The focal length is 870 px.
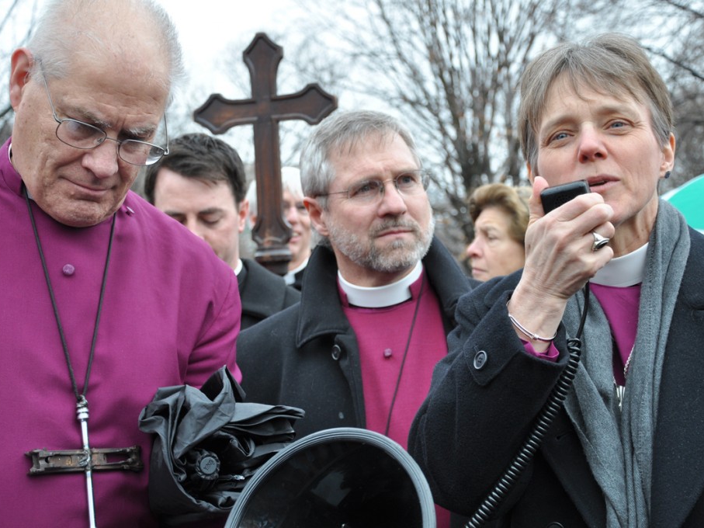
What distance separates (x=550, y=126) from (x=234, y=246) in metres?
2.61

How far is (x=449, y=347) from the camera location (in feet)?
8.96

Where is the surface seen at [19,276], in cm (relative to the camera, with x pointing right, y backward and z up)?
(-95, -248, -4)

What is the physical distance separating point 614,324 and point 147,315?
4.51 feet

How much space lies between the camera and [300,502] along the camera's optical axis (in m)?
2.11

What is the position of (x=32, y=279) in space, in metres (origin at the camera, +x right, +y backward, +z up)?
(-0.91, -2.50, -0.05)

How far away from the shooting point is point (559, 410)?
2324mm

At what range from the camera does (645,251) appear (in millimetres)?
2490

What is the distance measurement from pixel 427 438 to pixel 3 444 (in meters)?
1.12

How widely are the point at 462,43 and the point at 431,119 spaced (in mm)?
1766

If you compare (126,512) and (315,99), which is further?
(315,99)

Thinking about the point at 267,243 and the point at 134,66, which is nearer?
the point at 134,66

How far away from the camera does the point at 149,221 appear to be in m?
2.91

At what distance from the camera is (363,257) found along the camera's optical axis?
355cm

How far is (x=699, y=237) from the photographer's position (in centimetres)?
252

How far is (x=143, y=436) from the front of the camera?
253 centimetres

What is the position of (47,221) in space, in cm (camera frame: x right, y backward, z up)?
(-91, -261, 13)

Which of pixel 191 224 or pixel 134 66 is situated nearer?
pixel 134 66

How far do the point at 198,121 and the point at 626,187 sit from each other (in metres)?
5.25

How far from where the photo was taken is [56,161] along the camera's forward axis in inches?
97.7

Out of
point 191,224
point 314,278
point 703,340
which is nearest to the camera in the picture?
point 703,340

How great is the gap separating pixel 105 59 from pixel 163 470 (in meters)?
1.14

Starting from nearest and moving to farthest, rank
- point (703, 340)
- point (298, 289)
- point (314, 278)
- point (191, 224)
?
point (703, 340) → point (314, 278) → point (191, 224) → point (298, 289)
